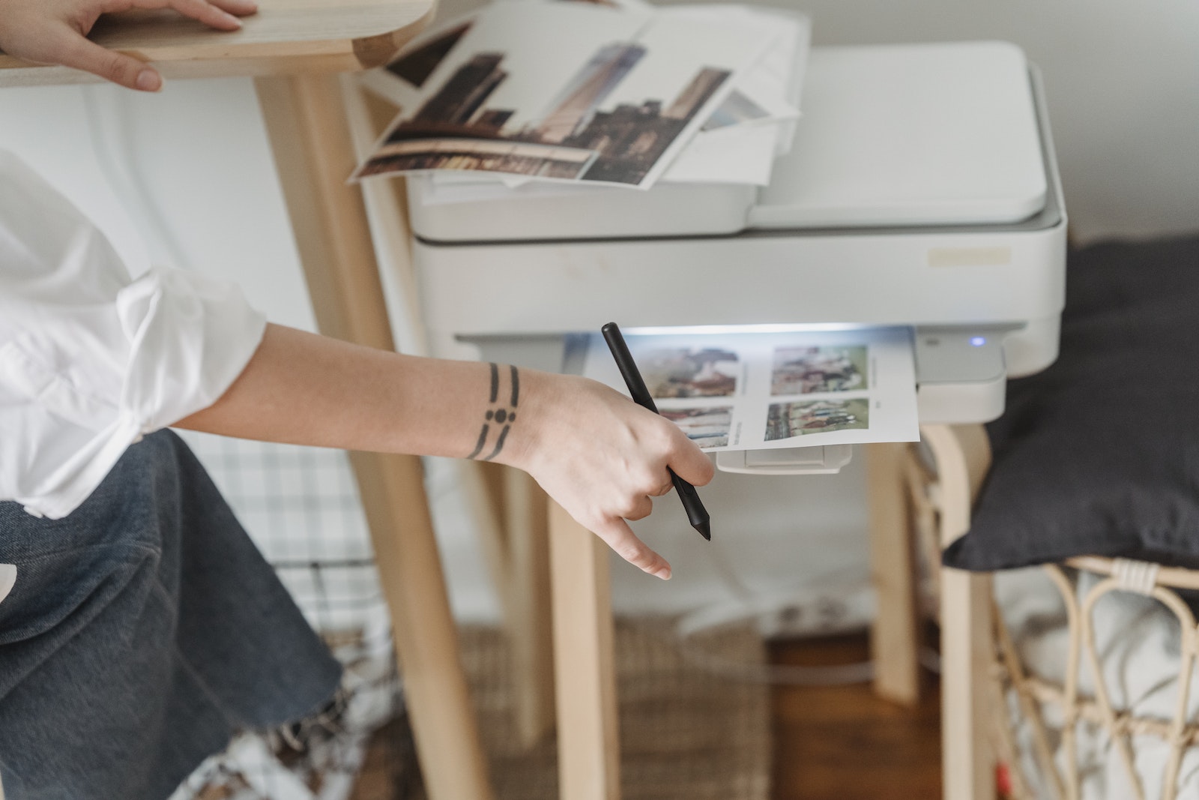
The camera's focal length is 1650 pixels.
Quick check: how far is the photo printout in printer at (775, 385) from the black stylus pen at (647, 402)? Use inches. 3.8 inches
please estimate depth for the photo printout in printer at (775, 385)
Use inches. 40.9 inches
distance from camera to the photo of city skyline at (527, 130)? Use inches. 43.3 inches
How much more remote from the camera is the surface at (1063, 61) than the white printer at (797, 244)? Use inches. 14.5 inches
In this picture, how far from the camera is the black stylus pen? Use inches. 38.9 inches
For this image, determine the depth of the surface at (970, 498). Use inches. 44.8 inches
